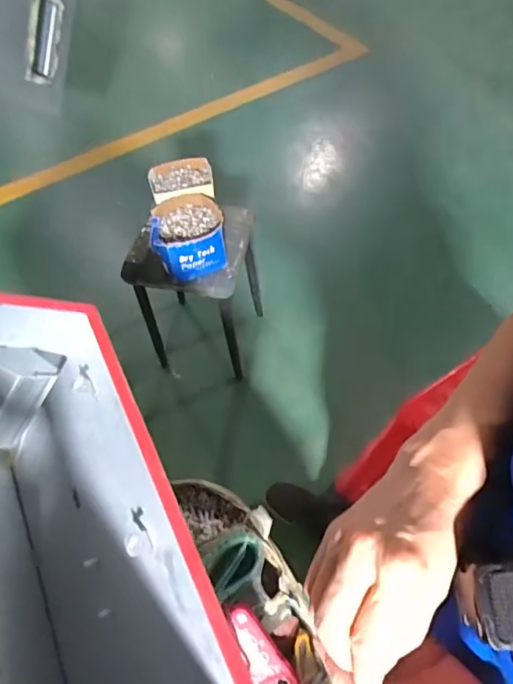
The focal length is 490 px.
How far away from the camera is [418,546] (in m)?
0.258

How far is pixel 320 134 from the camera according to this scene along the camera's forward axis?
2306 millimetres

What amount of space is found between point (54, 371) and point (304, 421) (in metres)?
0.926

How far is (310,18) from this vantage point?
8.077 ft

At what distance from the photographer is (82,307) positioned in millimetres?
559

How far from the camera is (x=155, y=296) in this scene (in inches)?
57.97

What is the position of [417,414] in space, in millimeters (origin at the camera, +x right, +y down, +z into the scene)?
(287, 129, 874)

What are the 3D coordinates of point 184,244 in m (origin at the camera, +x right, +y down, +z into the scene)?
(-0.146, -0.199, 1.001)

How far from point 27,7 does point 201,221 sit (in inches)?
23.24

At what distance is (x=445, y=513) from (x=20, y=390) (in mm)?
492

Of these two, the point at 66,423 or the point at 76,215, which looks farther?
the point at 76,215

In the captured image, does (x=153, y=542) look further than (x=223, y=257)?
No

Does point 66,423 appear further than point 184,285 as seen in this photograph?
No

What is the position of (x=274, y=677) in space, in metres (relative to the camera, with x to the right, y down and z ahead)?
(0.024, 0.452, 0.661)

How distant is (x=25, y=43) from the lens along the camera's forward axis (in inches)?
42.65

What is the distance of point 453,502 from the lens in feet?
0.931

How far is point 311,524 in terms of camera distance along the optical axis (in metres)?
1.186

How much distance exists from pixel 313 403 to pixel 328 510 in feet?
1.064

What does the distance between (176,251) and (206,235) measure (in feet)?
0.242

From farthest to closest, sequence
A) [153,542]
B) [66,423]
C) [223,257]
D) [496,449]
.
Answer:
1. [223,257]
2. [66,423]
3. [153,542]
4. [496,449]

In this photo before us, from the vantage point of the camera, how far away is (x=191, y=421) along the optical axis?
4.689 ft

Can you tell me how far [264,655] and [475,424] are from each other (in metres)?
0.528

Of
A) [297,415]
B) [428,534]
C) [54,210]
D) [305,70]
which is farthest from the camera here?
[305,70]
